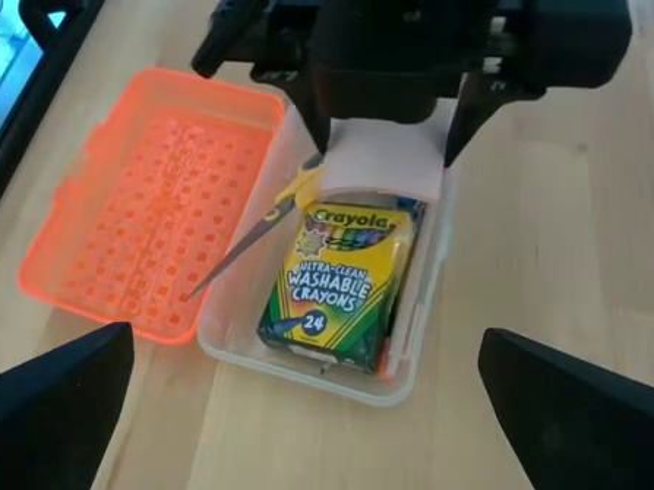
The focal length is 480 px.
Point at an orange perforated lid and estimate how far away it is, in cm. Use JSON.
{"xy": [160, 198], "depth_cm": 38.2}
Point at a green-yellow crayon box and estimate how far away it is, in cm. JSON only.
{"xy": [337, 278], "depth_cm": 28.8}
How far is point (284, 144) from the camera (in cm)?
35.9
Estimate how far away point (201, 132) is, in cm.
40.6
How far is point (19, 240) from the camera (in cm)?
40.2
